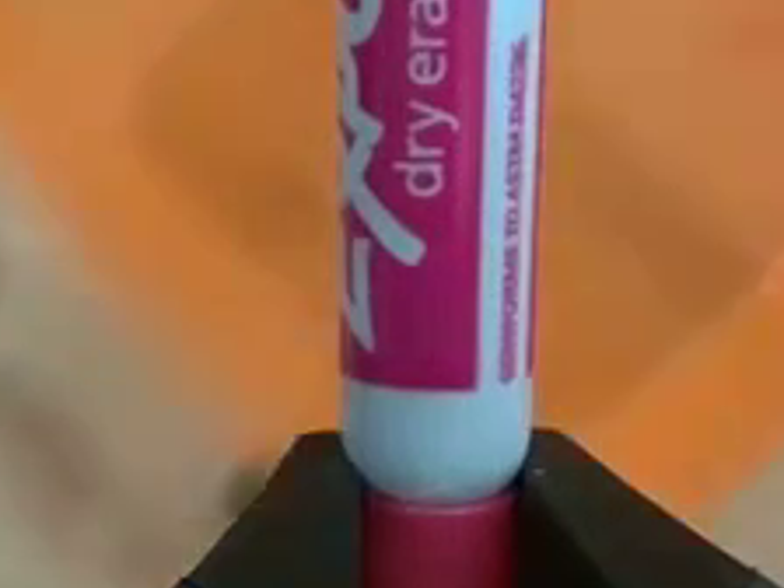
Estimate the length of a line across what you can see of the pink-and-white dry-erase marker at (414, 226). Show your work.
Actual size ≈ 1.5 cm
Edge pixels: (345, 225), (534, 230)
Size in pixels = √((534 − 345)² + (230 − 225)²) = 189 px
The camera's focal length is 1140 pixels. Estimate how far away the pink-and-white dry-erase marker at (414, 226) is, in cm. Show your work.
Distance = focal length × actual size ÷ size in pixels = 1140 × 1.5 ÷ 189 = 9.0 cm
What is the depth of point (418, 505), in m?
0.09
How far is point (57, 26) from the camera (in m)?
0.22
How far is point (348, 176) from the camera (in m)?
0.09
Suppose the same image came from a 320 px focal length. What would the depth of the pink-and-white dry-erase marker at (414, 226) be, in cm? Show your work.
Distance = focal length × actual size ÷ size in pixels = 320 × 1.5 ÷ 189 = 2.5 cm
